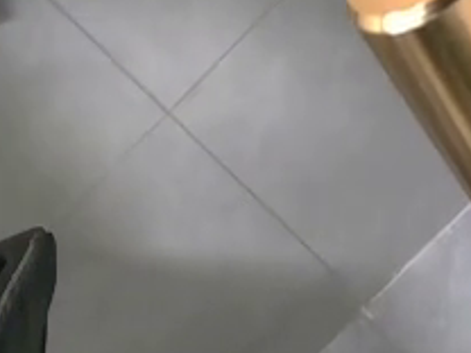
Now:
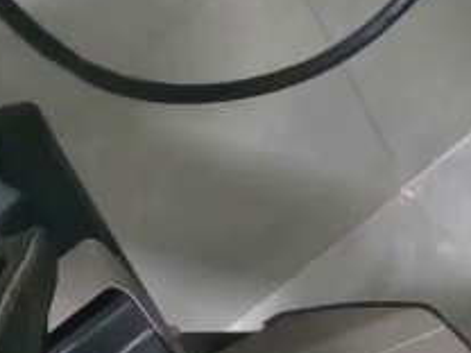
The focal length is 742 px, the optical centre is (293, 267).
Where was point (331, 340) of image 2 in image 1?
out of view
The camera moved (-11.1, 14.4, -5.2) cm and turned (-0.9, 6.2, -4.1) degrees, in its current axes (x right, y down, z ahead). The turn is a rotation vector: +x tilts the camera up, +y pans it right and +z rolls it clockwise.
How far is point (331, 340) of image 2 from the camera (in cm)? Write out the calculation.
In image 1: out of view, so can't triangulate
Depth: about 85.2 cm
